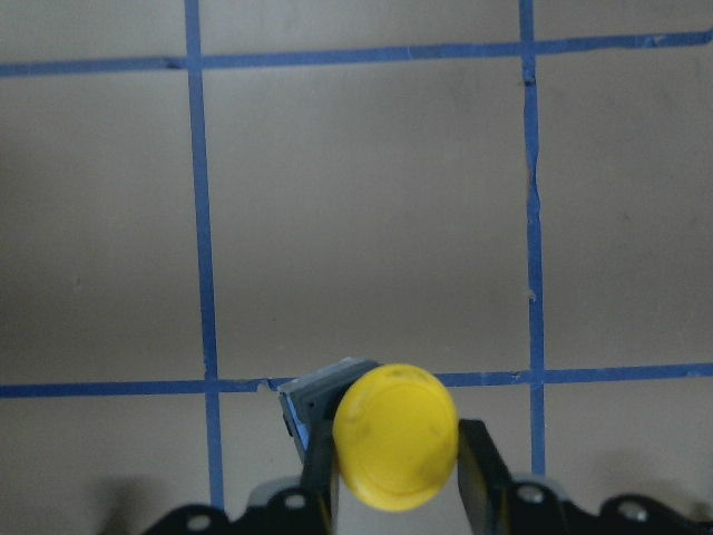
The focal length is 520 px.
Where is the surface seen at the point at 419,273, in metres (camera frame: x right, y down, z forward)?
(0.045, 0.003, 0.380)

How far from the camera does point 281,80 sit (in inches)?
14.86

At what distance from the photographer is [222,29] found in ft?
1.238

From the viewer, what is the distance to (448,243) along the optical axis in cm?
37.8

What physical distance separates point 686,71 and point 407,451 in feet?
1.193

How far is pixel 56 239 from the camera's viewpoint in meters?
0.390

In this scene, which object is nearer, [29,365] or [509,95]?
[509,95]

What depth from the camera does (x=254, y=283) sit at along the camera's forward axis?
385 millimetres

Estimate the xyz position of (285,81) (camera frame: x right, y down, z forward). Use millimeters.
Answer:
(-52, -137, 377)

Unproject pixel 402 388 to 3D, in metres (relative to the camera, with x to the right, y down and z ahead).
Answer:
(0.013, 0.034, 0.149)

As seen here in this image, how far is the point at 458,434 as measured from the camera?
153mm

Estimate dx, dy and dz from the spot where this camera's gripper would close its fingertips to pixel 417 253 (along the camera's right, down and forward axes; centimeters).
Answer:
(3.1, -6.9, 21.9)

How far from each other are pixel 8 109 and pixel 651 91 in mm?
472

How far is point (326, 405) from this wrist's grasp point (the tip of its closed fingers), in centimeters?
3.6

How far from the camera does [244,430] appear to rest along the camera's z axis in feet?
1.282

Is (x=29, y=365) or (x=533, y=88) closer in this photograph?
(x=533, y=88)

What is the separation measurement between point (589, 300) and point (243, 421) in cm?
27.1

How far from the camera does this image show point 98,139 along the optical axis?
0.385m

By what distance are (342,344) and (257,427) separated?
9.0 centimetres

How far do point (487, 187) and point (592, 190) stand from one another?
74mm

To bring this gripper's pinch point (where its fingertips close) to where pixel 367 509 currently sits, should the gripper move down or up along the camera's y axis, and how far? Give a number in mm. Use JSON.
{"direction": "down", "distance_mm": 124}

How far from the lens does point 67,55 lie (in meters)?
0.382

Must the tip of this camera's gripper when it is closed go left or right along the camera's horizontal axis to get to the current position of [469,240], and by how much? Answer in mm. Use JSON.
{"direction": "right", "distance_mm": 69}

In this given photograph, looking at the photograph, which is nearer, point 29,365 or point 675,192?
point 675,192

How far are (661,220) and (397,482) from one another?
1.049 ft
